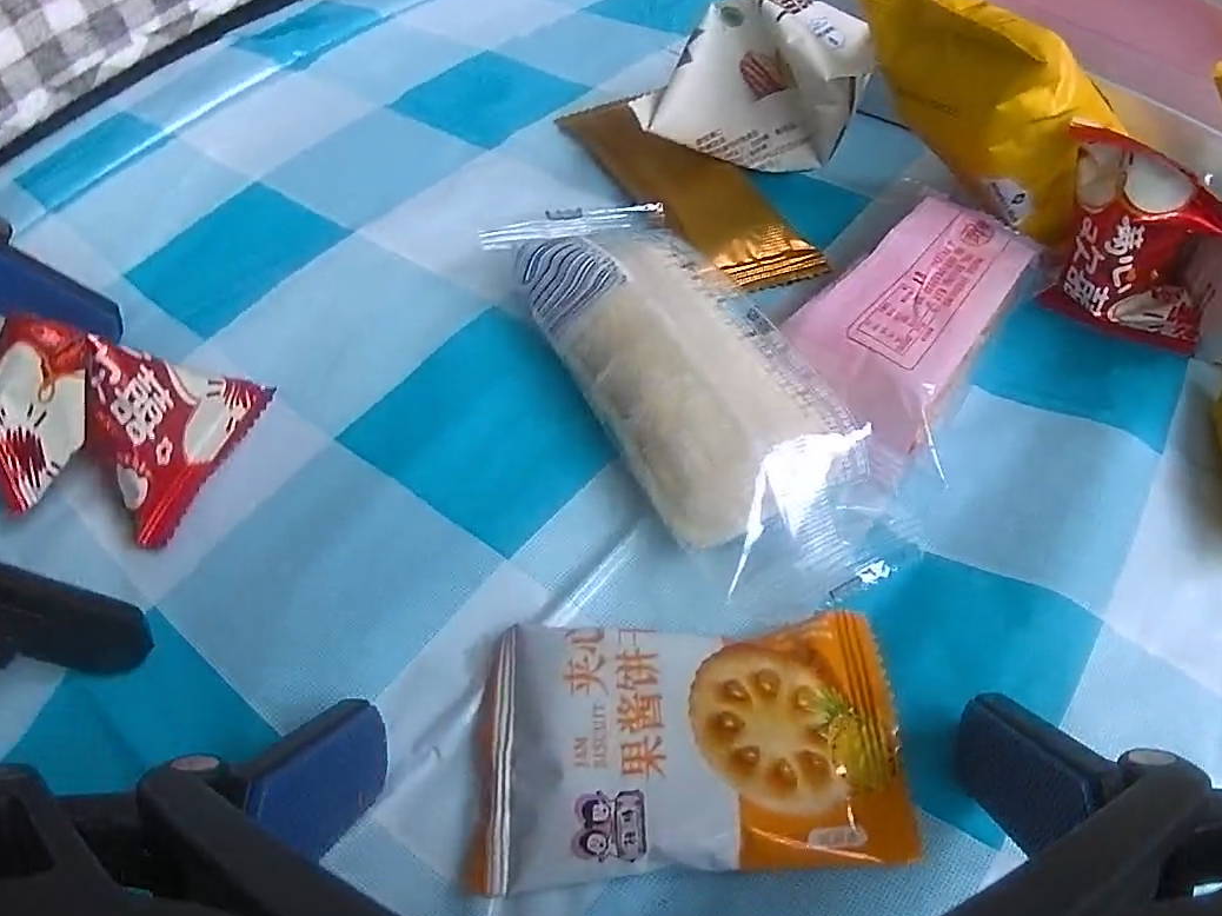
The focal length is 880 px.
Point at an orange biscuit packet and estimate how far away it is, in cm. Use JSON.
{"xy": [628, 749], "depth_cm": 14.0}
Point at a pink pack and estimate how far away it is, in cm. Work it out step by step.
Location: (896, 330)
Endpoints: (832, 283), (968, 367)
Apparent span = √((968 - 832)² + (367 - 283)²) = 160 px
Physical span ≈ 3.7 cm
Depth = focal length · physical span / apparent span = 880 · 3.7 / 160 = 20.4 cm
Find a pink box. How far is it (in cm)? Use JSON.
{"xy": [1137, 32], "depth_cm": 35.5}
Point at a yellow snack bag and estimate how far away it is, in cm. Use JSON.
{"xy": [987, 85], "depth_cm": 18.1}
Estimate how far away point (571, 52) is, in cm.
30.8
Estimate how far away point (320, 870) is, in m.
0.07
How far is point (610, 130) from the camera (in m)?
0.27
